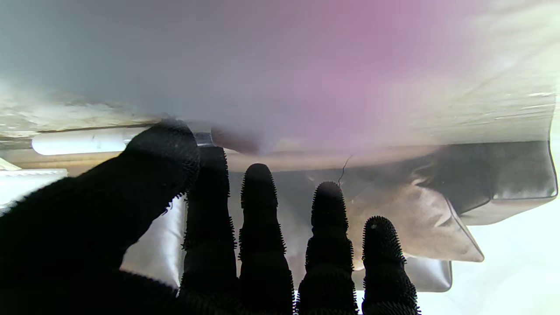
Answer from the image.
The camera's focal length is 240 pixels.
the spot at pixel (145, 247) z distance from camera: 40.3 cm.
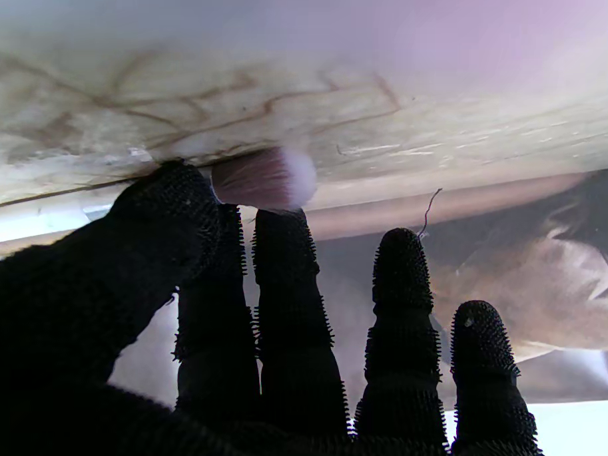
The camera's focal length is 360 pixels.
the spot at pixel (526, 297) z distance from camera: 34.3 cm.
